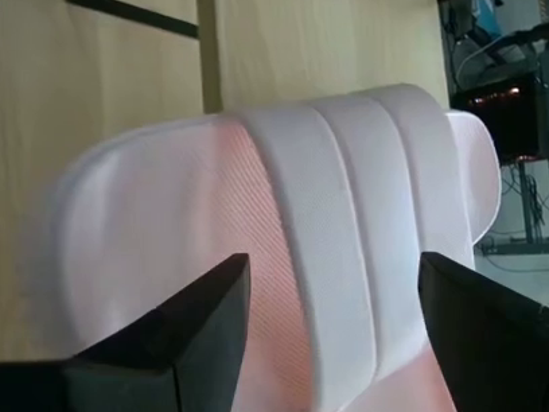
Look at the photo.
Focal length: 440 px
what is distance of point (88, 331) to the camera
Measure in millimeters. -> Estimated at 116 millimeters.
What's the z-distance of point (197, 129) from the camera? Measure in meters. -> It's roughly 0.132 meters from the lens.
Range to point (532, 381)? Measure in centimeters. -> Maybe 6.1 centimeters.
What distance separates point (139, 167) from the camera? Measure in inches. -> Somewhere near 5.0 inches.
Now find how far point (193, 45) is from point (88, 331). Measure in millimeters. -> It comes to 265 millimeters.
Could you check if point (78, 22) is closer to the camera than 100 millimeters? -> no
